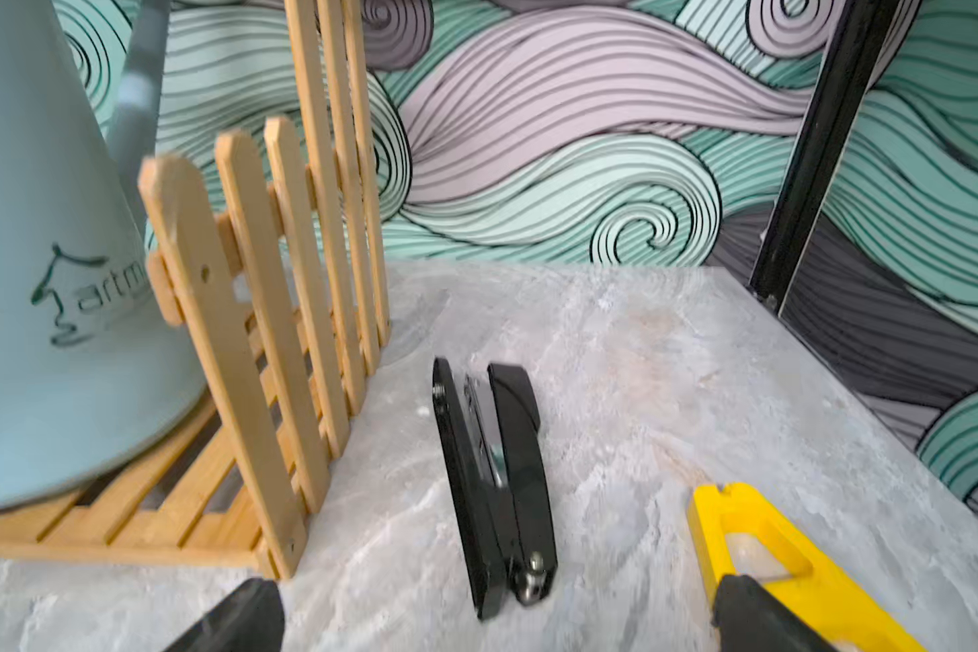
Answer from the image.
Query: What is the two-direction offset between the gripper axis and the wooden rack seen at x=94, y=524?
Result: The alignment correction needed for the wooden rack seen at x=94, y=524 in the end effector's frame is 17.7 cm to the left and 7.0 cm down.
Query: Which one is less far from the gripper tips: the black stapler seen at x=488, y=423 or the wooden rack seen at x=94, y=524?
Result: I'd say the black stapler.
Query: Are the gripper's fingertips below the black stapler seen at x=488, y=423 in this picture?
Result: Yes.
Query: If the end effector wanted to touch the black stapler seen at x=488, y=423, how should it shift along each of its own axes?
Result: It's 0.2 cm to the left, 6.5 cm down and 14.7 cm forward in the gripper's frame.
